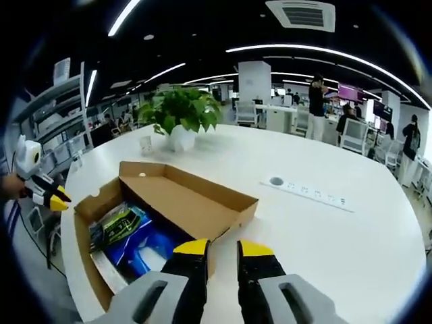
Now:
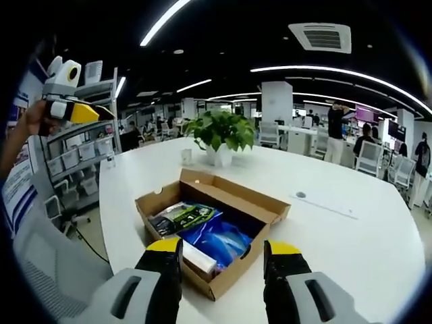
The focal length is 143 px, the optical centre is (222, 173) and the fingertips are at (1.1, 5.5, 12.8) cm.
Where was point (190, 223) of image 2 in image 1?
[116, 235]
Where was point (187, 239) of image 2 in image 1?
[113, 257]
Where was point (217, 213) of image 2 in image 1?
[144, 222]
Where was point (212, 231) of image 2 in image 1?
[146, 244]
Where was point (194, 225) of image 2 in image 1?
[119, 238]
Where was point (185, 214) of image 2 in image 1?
[118, 221]
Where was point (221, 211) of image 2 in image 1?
[149, 219]
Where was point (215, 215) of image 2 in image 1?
[141, 225]
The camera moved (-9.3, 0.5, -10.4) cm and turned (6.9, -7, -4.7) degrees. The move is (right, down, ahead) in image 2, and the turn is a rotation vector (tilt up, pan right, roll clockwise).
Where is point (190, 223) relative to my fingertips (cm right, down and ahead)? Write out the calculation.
In image 1: (116, 235)
Lens distortion: too large to triangulate
Estimated depth ≈ 28.1 cm
Right of the camera ≈ -6.6 cm
Down from the camera ≈ 10.4 cm
Offset = (right, down, depth) - fingertips = (-6.6, 10.4, 28.1) - (1.1, 5.5, 12.8) = (-7.7, 4.9, 15.3) cm
If I closed now, would that point be between the fingertips? no
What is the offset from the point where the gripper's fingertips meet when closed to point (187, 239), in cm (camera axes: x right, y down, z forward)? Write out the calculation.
In image 1: (113, 257)
Lens distortion: too large to triangulate
Estimated depth ≈ 24.5 cm
Right of the camera ≈ -6.4 cm
Down from the camera ≈ 12.4 cm
Offset = (right, down, depth) - fingertips = (-6.4, 12.4, 24.5) - (1.1, 5.5, 12.8) = (-7.5, 6.9, 11.7) cm
If I closed now, would that point be between the fingertips? no
